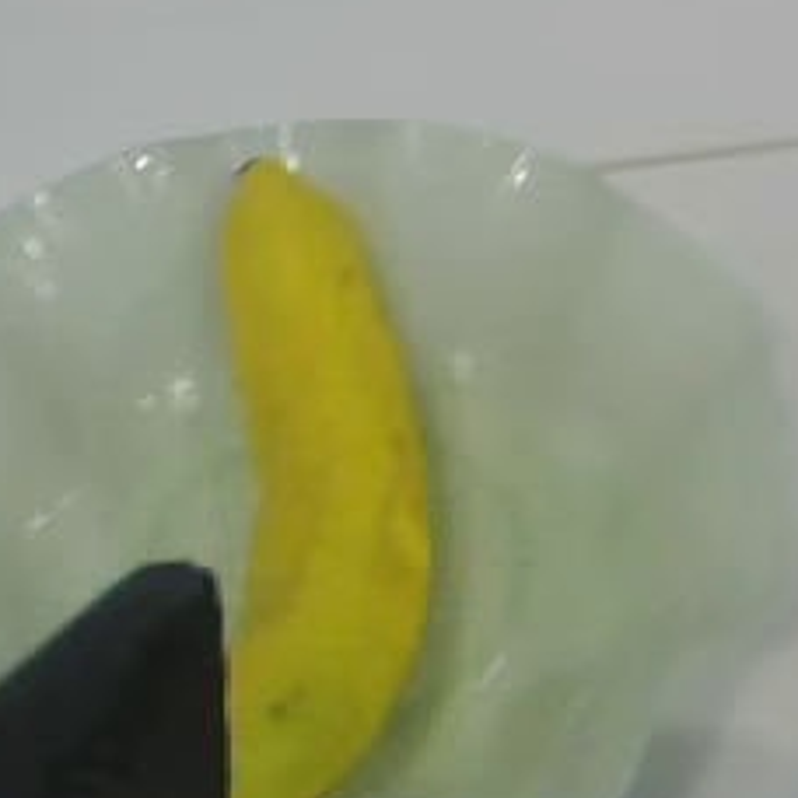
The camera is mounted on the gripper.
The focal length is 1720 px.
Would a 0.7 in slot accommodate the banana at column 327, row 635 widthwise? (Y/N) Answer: N.
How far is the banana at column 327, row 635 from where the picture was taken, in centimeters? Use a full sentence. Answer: Seen from the camera, the banana at column 327, row 635 lies at a depth of 35.1 cm.
